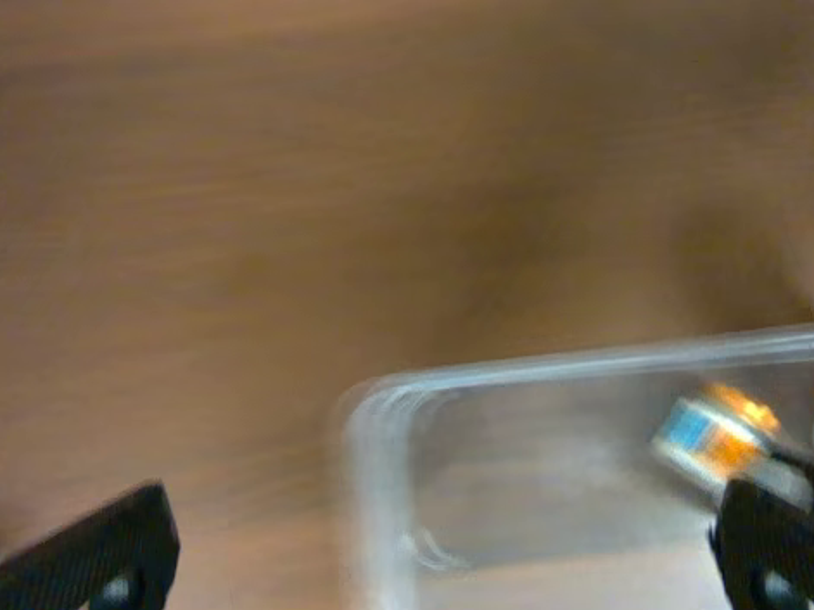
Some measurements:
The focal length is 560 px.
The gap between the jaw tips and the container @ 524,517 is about 23.6 centimeters.
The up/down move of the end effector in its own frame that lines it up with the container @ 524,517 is 16.9 centimeters down.
